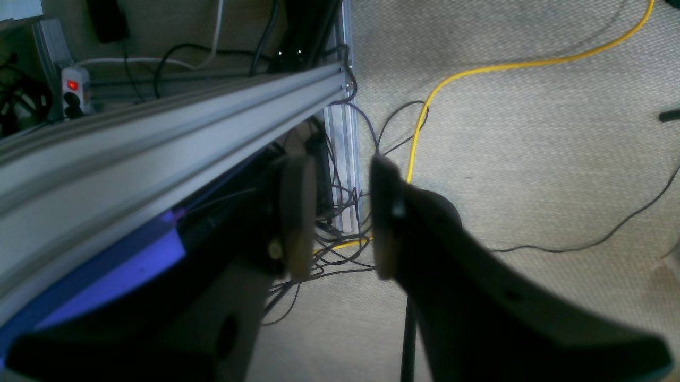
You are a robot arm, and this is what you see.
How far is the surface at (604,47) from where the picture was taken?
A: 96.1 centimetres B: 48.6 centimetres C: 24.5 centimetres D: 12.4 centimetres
B
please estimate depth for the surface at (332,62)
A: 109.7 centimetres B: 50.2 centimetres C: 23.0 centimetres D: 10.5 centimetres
B
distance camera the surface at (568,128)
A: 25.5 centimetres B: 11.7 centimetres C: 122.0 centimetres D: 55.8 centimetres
D
